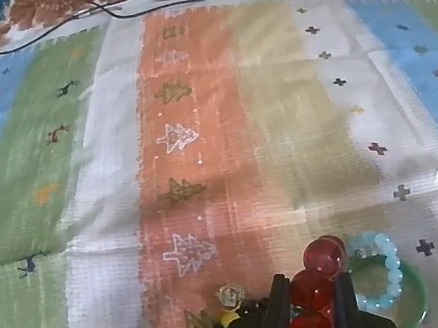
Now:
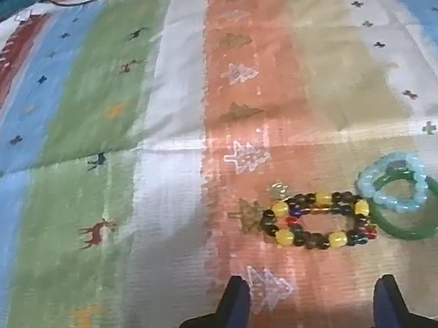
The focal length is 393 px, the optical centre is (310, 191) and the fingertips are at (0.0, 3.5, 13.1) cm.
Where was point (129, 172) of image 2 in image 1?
[61, 283]
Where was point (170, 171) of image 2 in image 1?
[105, 279]
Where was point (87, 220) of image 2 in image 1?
out of view
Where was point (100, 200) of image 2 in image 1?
[36, 318]
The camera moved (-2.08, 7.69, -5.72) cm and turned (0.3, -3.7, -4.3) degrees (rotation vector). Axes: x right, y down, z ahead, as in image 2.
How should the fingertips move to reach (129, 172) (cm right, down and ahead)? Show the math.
In image 1: (61, 283)
Lens distortion: too large to triangulate
Depth ≈ 33.4 cm
Right of the camera ≈ -16.6 cm
Down from the camera ≈ -1.8 cm
From the fingertips = (right, down, depth) − fingertips = (-16.6, -1.8, 33.4) − (0.0, 3.5, 13.1) = (-16.6, -5.3, 20.3) cm
Between the fingers? no
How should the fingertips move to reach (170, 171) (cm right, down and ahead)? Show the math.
In image 1: (105, 279)
Lens distortion: too large to triangulate
Depth ≈ 34.1 cm
Right of the camera ≈ -12.7 cm
Down from the camera ≈ -1.9 cm
From the fingertips = (right, down, depth) − fingertips = (-12.7, -1.9, 34.1) − (0.0, 3.5, 13.1) = (-12.7, -5.4, 21.0) cm
Between the fingers? no
